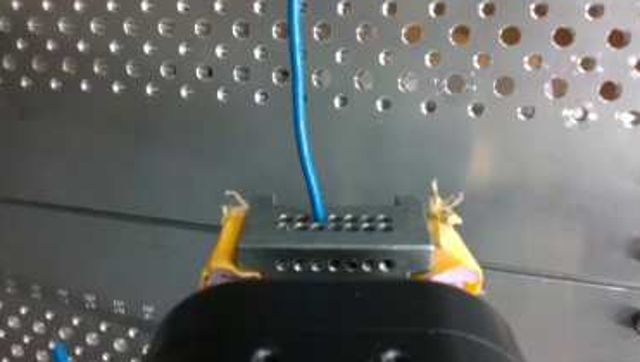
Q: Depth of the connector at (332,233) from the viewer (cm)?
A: About 11.3 cm
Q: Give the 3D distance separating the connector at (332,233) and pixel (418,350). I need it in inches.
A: About 1.7 in
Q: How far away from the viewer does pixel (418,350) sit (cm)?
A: About 7.3 cm
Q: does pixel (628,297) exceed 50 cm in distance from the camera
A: No
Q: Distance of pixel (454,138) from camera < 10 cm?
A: No
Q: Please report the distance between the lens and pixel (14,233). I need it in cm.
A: About 31.9 cm
